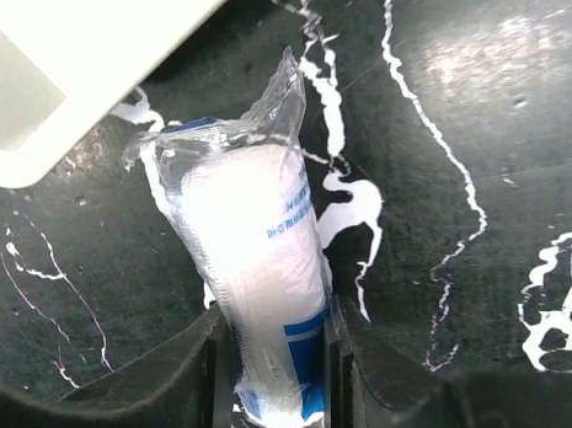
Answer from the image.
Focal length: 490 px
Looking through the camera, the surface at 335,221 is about 139 millimeters away.
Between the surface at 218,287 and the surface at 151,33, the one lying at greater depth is the surface at 218,287.
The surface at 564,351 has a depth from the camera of 153 millimeters.
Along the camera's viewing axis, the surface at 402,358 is 90 millimeters out.
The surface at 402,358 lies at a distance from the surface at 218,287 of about 48 millimeters.
